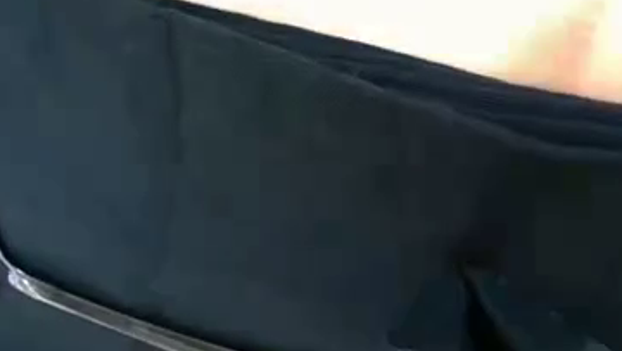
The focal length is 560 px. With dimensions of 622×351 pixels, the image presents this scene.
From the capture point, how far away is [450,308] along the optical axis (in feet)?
0.28

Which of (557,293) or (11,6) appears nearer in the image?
(557,293)

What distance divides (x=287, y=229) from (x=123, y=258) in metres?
0.04

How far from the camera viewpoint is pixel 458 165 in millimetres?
98

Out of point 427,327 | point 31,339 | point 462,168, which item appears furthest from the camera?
point 31,339

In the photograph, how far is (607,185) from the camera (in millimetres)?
88

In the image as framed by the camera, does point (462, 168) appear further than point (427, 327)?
Yes

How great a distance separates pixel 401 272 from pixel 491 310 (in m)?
0.03

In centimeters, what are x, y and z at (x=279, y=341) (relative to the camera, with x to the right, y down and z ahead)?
(-0.7, 3.6, 12.2)

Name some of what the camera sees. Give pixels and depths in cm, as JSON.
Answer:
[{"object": "folded black napkin", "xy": [277, 163], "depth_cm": 11.5}]

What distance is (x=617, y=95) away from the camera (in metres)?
0.09

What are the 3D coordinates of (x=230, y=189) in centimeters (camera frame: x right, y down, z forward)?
(-1.6, 0.3, 12.0)

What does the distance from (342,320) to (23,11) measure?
0.311 feet

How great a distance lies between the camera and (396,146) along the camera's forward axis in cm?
10.3

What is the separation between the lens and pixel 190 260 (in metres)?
0.13

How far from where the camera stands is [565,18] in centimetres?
9.0

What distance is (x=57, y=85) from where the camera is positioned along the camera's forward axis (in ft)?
0.44

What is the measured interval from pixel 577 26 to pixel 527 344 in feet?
0.18
